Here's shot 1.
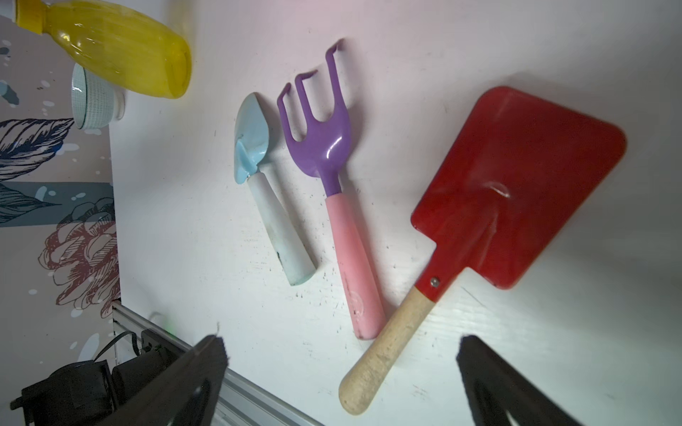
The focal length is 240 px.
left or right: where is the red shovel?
right

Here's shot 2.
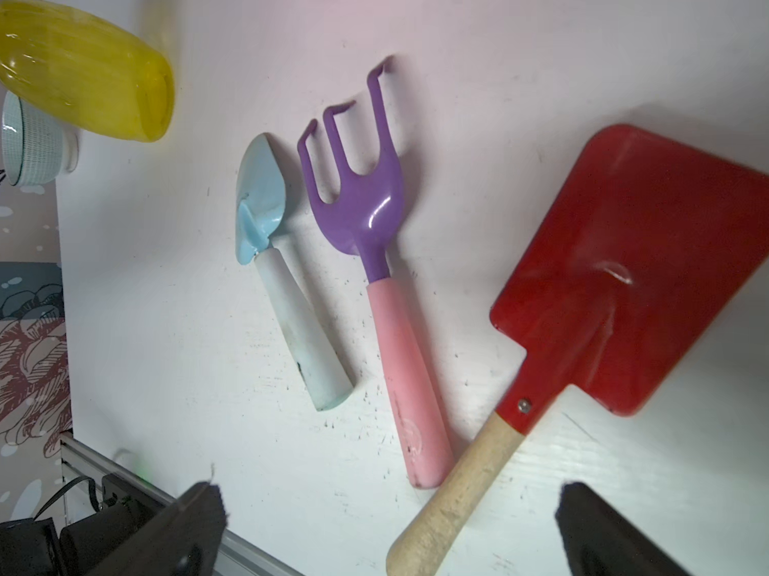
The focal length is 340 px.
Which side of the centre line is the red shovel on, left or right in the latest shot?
right

